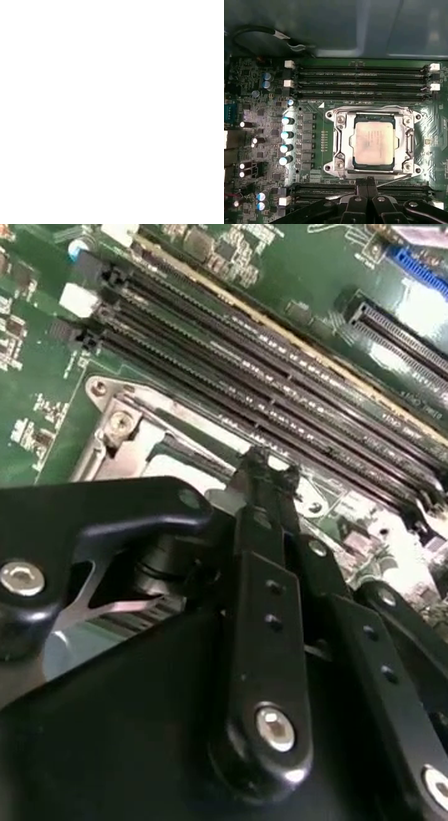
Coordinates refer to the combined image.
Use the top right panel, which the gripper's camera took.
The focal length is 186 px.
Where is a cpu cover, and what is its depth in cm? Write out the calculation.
Position in the image: (409, 140)
Edge pixels: (333, 142), (414, 143)
Apparent span = sqrt((414 - 333)^2 + (143 - 142)^2) = 81 px
Real span: about 8.3 cm
Depth = focal length * real span / apparent span = 186 * 8.3 / 81 = 19.1 cm
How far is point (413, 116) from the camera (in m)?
0.193
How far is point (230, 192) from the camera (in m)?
0.185
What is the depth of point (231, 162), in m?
0.185
